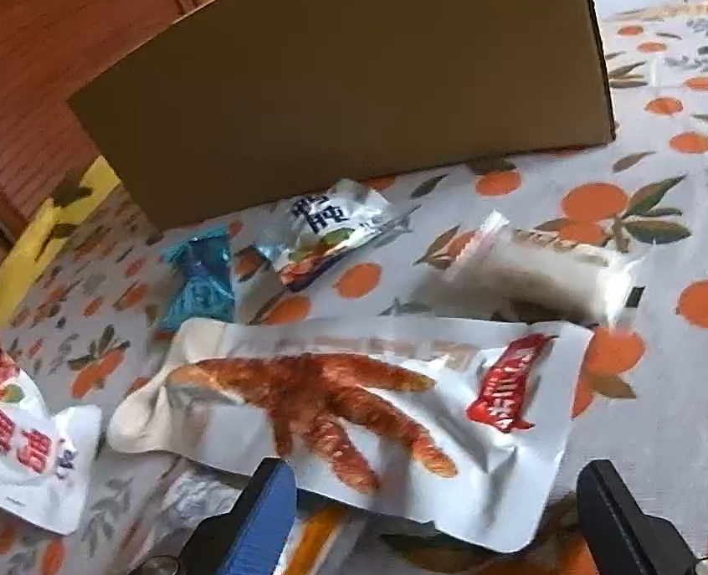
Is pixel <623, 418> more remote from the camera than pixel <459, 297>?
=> No.
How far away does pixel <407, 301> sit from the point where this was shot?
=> 19.3 cm.
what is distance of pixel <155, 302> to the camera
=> 28.6 cm.
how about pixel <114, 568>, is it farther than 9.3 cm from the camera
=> Yes.
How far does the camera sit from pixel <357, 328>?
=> 17.3 cm.
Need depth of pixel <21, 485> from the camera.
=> 18.1 cm.
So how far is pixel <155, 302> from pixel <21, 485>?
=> 13.3 cm.
